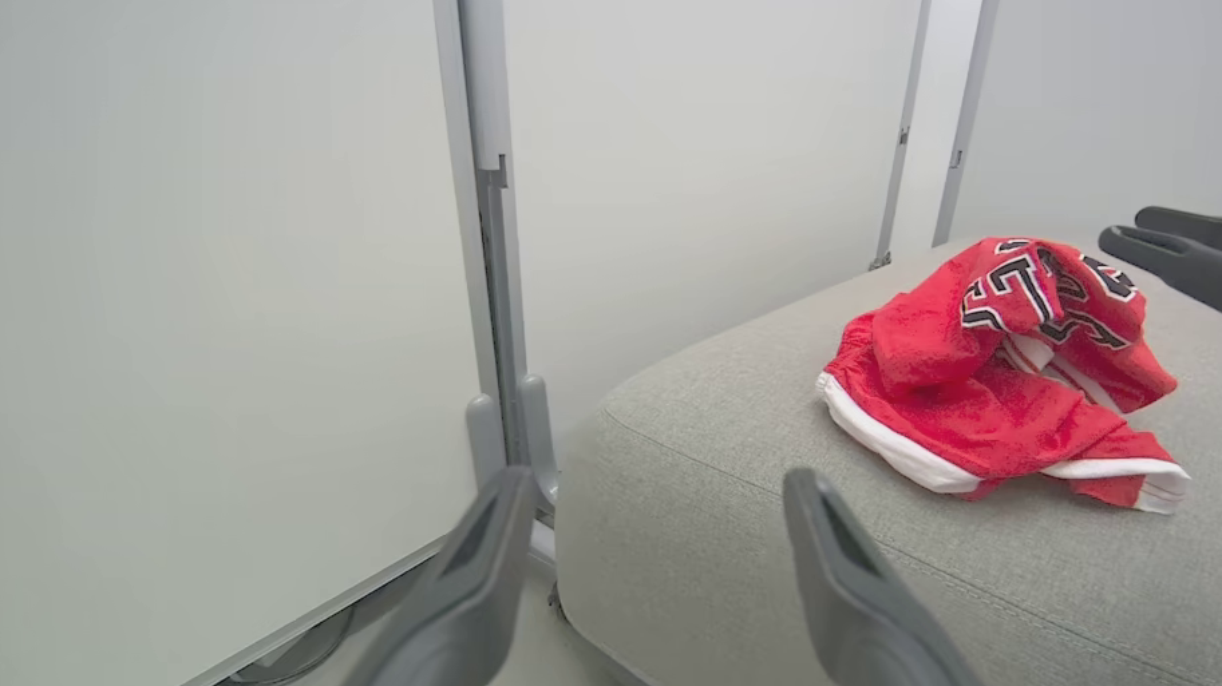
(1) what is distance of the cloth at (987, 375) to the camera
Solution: 43.1 centimetres
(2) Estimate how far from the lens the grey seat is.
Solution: 32.5 centimetres
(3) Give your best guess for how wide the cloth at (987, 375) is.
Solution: 14.7 centimetres
